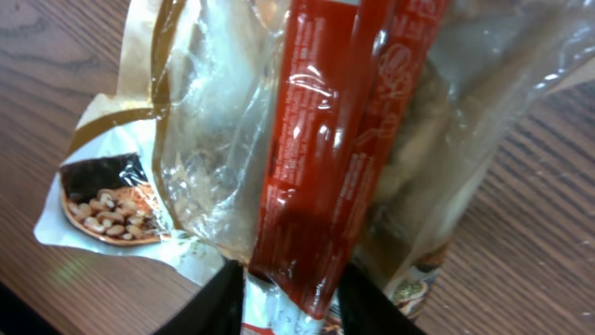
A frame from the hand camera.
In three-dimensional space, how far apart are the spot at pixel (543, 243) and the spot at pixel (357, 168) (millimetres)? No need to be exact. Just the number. 72
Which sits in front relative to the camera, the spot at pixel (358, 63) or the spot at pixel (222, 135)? spot at pixel (358, 63)
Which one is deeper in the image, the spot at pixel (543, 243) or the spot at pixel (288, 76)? spot at pixel (543, 243)
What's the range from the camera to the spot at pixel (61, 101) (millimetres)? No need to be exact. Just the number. 139
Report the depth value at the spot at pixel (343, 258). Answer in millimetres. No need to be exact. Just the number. 79
